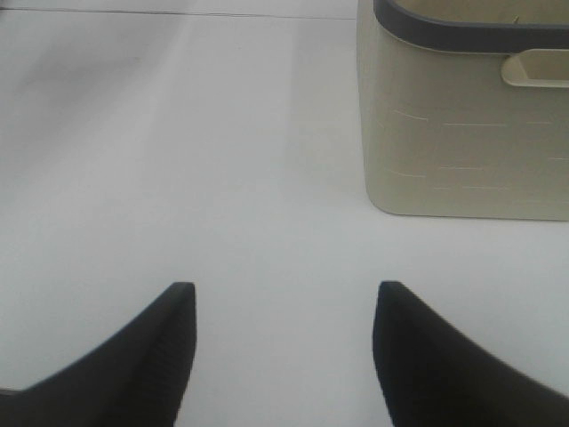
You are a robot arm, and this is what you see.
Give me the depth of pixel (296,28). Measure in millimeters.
roughly 672mm

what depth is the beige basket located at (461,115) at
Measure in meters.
roughly 0.320m

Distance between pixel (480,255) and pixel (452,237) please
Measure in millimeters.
roughly 28mm

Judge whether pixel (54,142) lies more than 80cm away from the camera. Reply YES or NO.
NO

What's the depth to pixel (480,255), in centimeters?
roughly 40.8cm

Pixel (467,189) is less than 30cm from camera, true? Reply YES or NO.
NO

